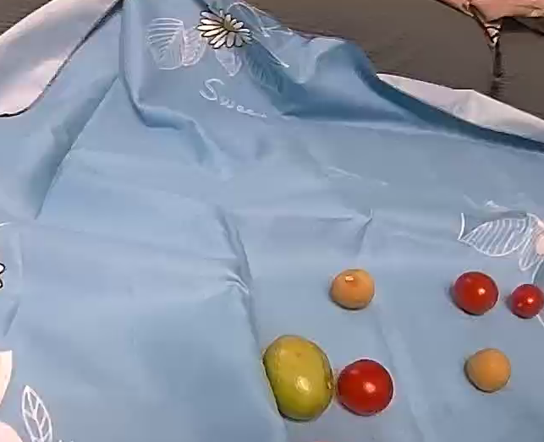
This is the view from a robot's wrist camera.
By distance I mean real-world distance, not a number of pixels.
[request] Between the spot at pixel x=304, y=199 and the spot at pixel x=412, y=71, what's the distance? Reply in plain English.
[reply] My estimate is 14 in.
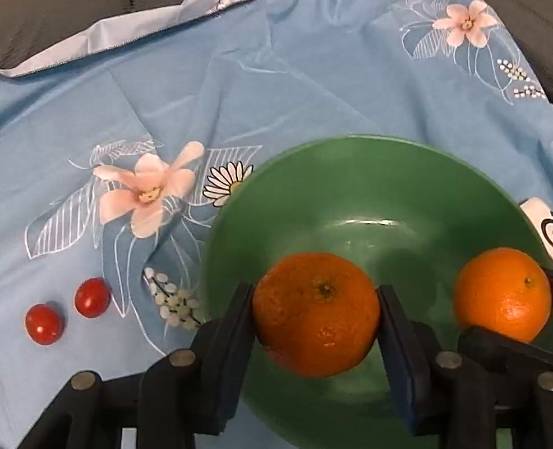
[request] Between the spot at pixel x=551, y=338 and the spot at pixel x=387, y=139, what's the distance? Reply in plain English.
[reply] My estimate is 7 in.
